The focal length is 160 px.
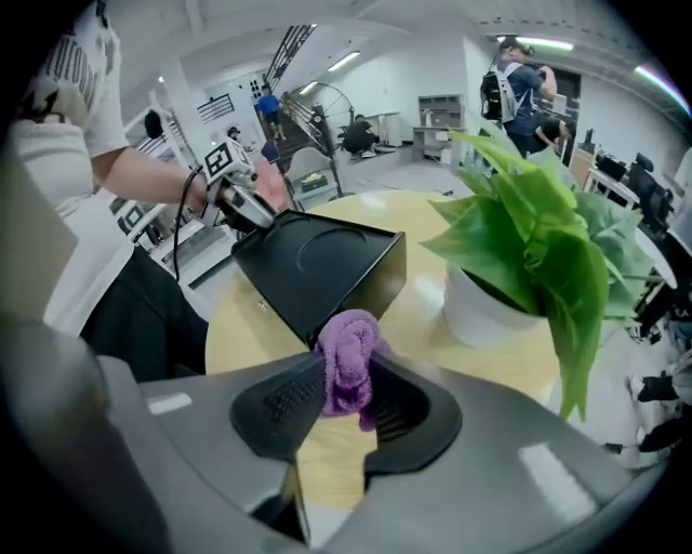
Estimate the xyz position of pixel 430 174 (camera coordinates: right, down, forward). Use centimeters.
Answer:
(136.4, -162.2, 231.1)

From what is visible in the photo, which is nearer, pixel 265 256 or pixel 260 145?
pixel 265 256

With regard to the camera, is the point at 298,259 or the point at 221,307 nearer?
the point at 298,259

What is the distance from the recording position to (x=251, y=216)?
0.25 metres

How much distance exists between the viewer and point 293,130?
3.88 m

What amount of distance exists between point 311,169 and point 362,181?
4.285ft

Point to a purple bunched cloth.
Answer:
(348, 363)

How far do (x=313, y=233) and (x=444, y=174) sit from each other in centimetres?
302.6

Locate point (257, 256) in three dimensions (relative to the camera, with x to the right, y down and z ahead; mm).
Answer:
(-137, -22, 225)

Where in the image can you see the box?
(319, 265)

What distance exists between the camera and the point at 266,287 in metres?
0.18

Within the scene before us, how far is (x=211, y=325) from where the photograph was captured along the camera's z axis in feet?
0.82

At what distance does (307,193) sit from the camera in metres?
1.41

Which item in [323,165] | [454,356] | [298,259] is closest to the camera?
[454,356]

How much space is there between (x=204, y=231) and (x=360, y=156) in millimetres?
3038

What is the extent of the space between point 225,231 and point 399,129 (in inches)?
151.85

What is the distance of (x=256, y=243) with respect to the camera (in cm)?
25.2

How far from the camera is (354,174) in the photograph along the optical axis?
2.56 meters

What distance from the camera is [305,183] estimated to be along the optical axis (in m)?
1.39
